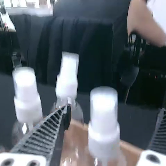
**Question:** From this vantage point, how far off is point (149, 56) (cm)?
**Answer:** 159.8

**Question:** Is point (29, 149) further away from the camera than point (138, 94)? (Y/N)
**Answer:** N

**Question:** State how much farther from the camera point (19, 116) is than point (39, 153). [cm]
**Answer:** 6.7

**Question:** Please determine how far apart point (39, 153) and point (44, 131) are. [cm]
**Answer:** 1.6

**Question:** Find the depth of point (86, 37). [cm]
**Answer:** 56.8

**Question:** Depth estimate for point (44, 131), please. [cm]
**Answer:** 9.6

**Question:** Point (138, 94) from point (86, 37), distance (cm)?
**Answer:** 130.1

